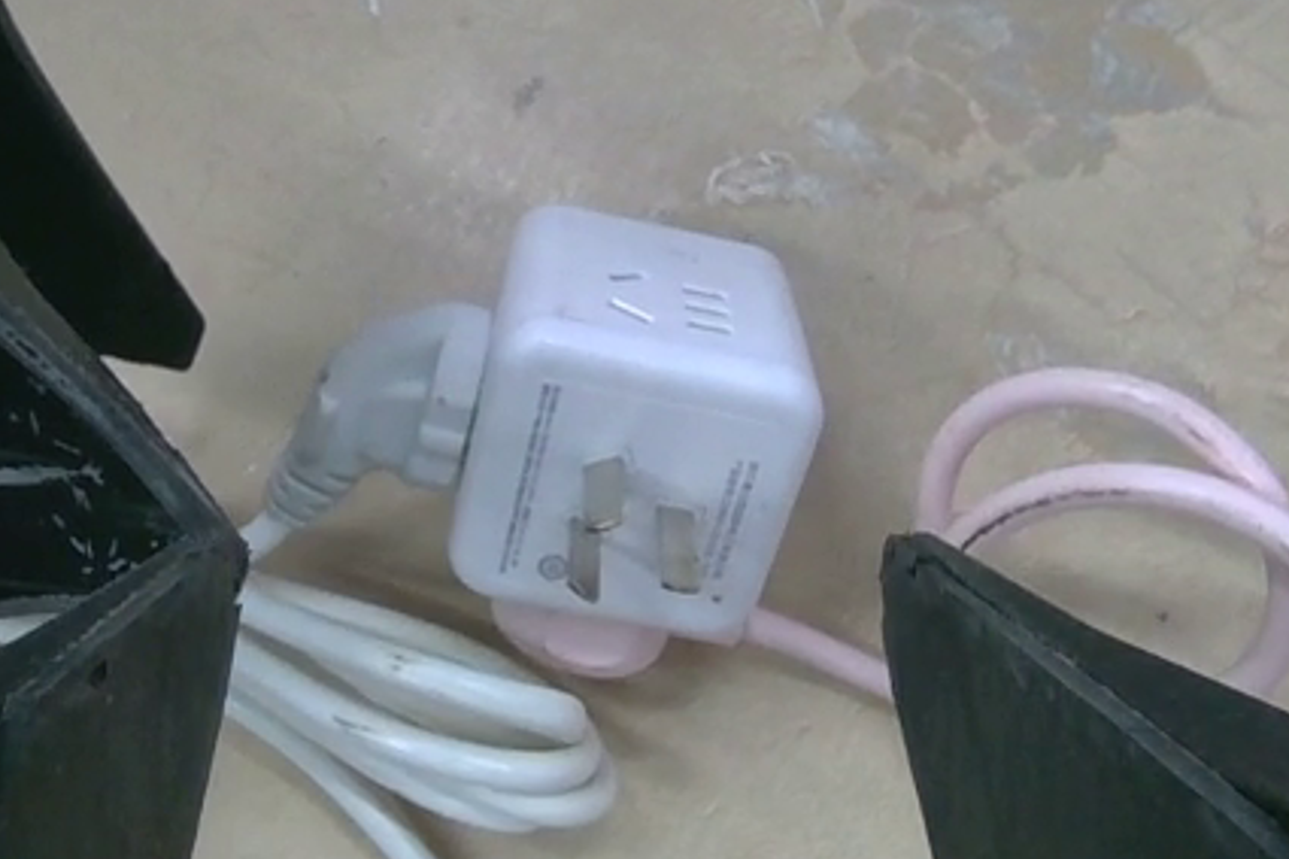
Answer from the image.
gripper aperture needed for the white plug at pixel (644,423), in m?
about 0.055 metres
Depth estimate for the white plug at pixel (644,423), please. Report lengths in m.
about 0.218 metres
